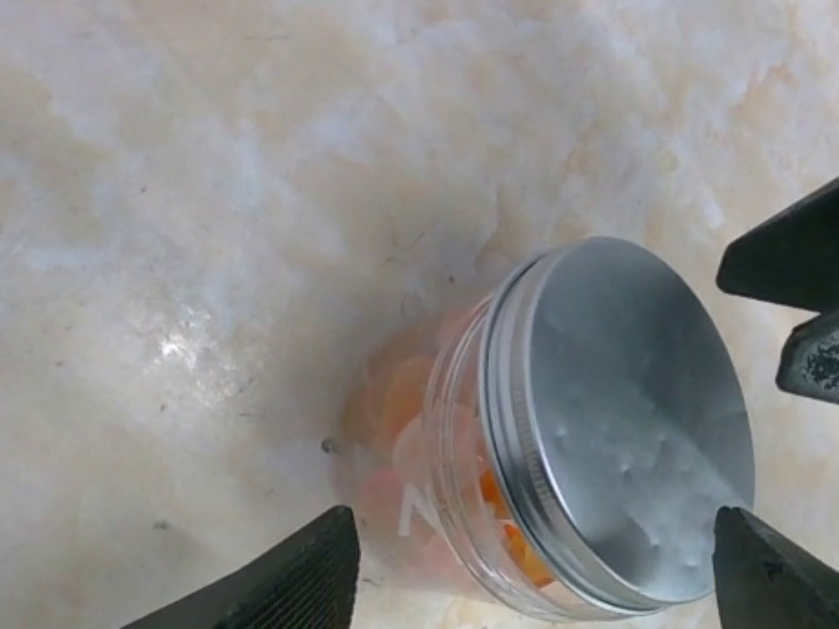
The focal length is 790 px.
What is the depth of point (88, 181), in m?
0.170
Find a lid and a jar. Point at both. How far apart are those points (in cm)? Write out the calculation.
Lid: pixel (611, 409), depth ≈ 16.4 cm
Jar: pixel (548, 449), depth ≈ 14.7 cm
Offset across the image ≈ 1.6 cm
Depth offset = 16.4 − 14.7 = 1.7 cm
Distance = √(offset across the image² + depth offset²) = √(1.6² + 1.7²) = 2.3 cm
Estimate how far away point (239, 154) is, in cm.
19.1
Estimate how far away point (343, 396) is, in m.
0.206
